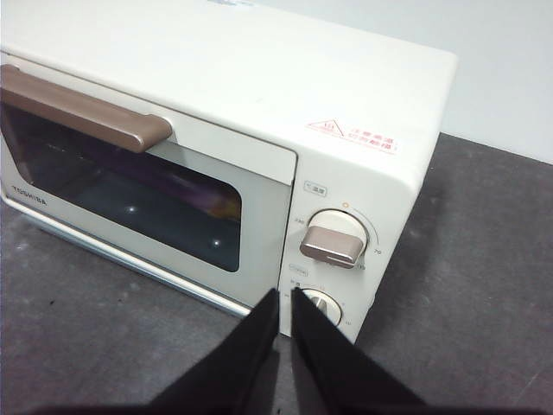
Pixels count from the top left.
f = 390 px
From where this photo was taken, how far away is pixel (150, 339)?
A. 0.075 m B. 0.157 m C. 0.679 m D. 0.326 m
D
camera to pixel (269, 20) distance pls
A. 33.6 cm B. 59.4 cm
A
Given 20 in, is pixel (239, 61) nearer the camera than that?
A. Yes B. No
A
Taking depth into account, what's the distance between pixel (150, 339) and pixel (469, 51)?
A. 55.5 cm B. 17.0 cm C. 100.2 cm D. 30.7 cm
A
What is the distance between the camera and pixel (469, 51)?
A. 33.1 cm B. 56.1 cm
B
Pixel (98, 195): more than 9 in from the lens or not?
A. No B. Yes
B
